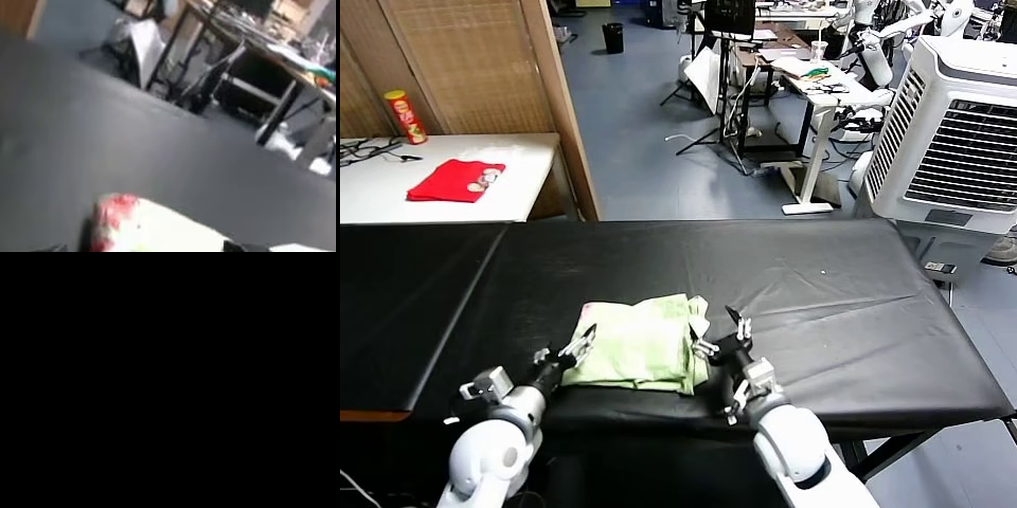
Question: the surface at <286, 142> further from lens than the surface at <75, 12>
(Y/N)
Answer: N

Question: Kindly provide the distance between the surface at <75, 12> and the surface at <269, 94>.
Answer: ~2.22 metres

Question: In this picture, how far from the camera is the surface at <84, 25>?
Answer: ~4.29 metres

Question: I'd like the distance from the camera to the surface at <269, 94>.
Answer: ~4.06 metres

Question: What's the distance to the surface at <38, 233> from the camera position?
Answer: ~0.26 metres

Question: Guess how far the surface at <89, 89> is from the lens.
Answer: ~0.51 metres

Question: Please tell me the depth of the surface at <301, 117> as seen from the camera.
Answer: ~3.50 metres

